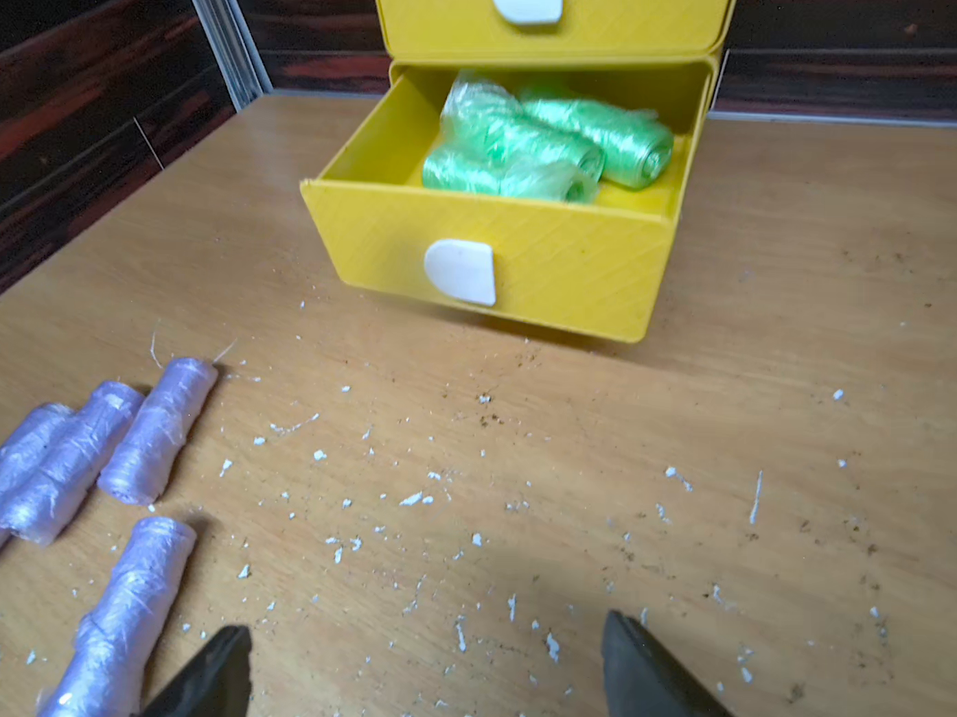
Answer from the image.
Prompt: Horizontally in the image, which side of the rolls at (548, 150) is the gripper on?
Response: left

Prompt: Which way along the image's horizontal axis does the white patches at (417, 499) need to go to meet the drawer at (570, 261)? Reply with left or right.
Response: right

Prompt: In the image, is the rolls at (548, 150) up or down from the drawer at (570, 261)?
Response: up

